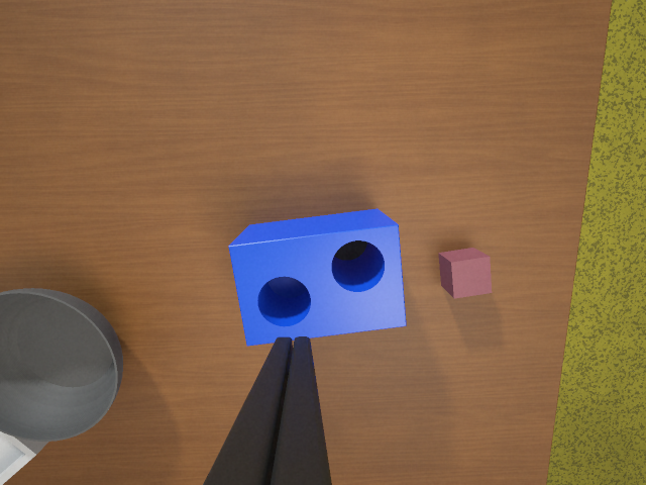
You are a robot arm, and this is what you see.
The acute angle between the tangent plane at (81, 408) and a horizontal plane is 56 degrees.
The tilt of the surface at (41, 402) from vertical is 37 degrees.
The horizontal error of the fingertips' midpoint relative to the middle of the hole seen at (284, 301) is 1.9 centimeters.
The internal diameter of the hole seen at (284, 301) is 3.1 centimeters.
